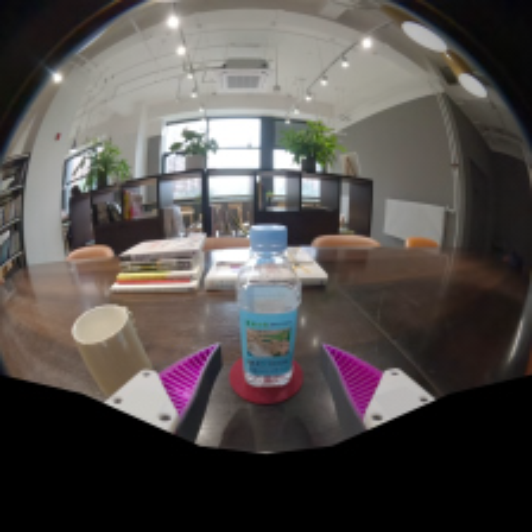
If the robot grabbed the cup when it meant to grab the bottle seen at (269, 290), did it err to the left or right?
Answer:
Left
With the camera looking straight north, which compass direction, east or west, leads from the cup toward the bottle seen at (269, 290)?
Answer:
East
